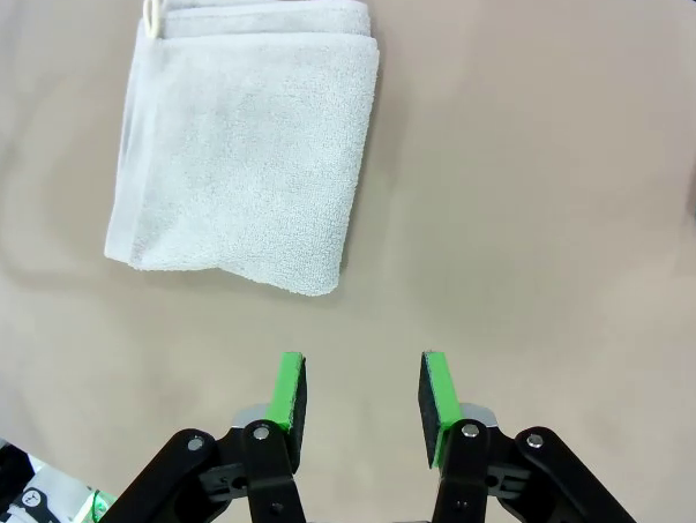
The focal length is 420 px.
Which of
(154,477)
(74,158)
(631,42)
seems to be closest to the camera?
(154,477)

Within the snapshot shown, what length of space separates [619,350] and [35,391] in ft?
1.944

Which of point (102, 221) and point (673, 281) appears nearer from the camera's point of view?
point (673, 281)

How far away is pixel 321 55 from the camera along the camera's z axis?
0.814ft

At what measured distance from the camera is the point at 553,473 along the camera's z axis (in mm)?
82

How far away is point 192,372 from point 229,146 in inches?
7.39

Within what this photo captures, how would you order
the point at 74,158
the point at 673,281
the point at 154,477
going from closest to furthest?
the point at 154,477 → the point at 673,281 → the point at 74,158

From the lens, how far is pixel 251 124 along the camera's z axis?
0.269m

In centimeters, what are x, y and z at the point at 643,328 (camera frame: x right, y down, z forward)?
(23.5, 5.2, 27.1)

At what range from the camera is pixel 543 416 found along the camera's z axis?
30.0cm

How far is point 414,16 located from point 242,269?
210 mm

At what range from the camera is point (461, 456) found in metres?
0.092

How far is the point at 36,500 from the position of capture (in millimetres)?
472

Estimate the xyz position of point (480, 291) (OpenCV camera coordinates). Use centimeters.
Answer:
(9.2, 2.1, 28.1)

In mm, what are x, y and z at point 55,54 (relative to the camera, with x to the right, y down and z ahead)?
(-258, -184, 272)

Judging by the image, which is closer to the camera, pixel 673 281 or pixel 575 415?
pixel 673 281

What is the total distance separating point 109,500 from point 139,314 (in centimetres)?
53.2

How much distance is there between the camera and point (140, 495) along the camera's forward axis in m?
0.078

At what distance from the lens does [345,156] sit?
265mm

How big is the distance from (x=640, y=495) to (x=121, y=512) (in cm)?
47.1

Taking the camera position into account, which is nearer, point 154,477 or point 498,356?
point 154,477

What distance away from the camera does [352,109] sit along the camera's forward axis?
0.256 m

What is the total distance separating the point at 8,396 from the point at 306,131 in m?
0.496
